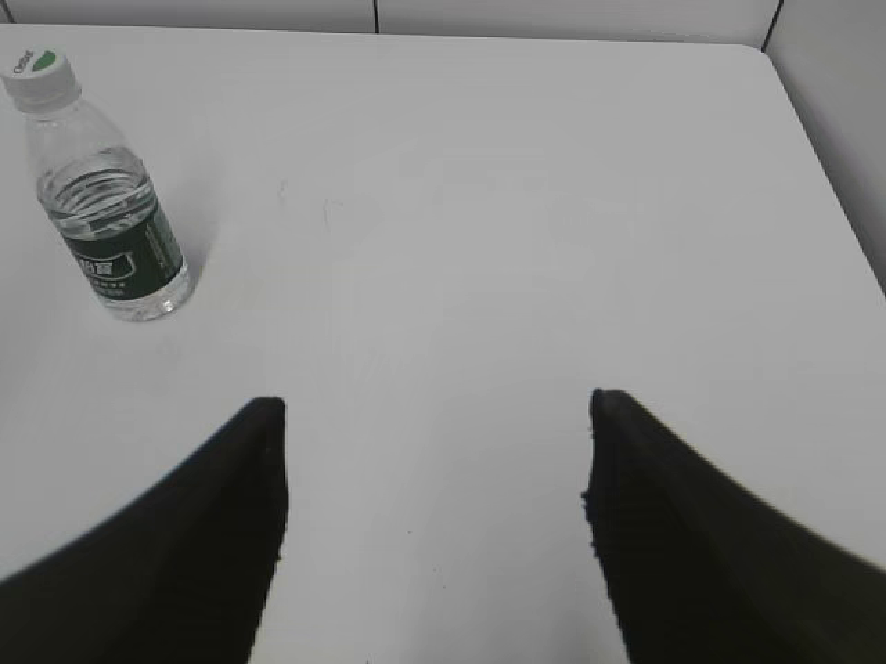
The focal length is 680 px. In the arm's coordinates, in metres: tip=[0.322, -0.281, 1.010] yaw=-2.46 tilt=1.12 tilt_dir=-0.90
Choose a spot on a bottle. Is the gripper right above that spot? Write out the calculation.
Bottle: pixel (97, 194)
Where the gripper would land: below the image
Error right in the image ≈ -0.178 m
Error up in the image ≈ 0.233 m
Image right, in the arm's axes = (cos(yaw), sin(yaw)) = (cos(-2.46), sin(-2.46)) = (-0.777, -0.630)
Image up, in the arm's axes = (-sin(yaw), cos(yaw)) = (0.630, -0.777)
Move = error right × image right + error up × image up = -0.178 × (-0.777, -0.630) + 0.233 × (0.630, -0.777) = (0.285, -0.069) m
New position = tip + move = (0.322, -0.281) + (0.285, -0.069) = (0.607, -0.350) m
Length of the move = √(0.285² + (-0.069)²) = 0.293 m
Lined up (within 0.02 m)? 0.293 ≥ 0.02, so no
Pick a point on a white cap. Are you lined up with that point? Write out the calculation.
White cap: pixel (42, 83)
Where the gripper would land: below the image
Error right in the image ≈ -0.190 m
Error up in the image ≈ 0.250 m
Image right, in the arm's axes = (cos(yaw), sin(yaw)) = (cos(-2.46), sin(-2.46)) = (-0.777, -0.630)
Image up, in the arm's axes = (-sin(yaw), cos(yaw)) = (0.630, -0.777)
Move = error right × image right + error up × image up = -0.190 × (-0.777, -0.630) + 0.250 × (0.630, -0.777) = (0.305, -0.075) m
New position = tip + move = (0.322, -0.281) + (0.305, -0.075) = (0.627, -0.356) m
Length of the move = √(0.305² + (-0.075)²) = 0.314 m
Lined up (within 0.02 m)? 0.314 ≥ 0.02, so no
